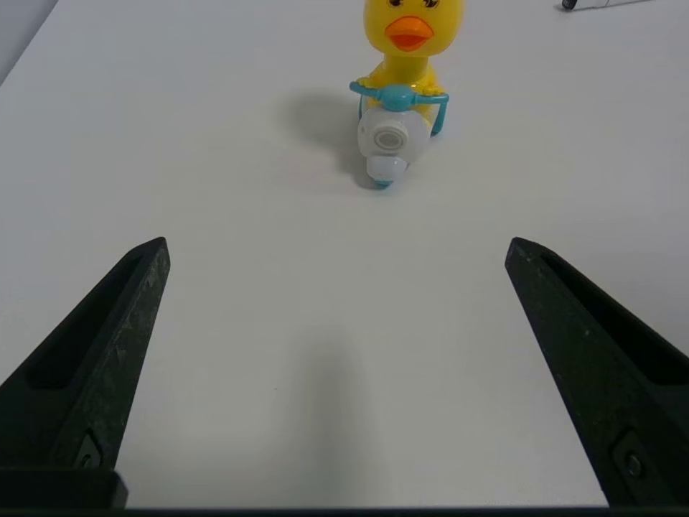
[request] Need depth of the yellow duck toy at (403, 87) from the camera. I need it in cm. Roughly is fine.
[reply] 26
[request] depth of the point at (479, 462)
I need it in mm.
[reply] 191
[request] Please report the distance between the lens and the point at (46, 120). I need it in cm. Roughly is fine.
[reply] 33
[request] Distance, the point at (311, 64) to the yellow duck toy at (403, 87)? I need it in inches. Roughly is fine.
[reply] 6
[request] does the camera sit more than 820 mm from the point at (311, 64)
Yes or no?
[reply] no
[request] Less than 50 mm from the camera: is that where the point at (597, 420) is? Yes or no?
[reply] no
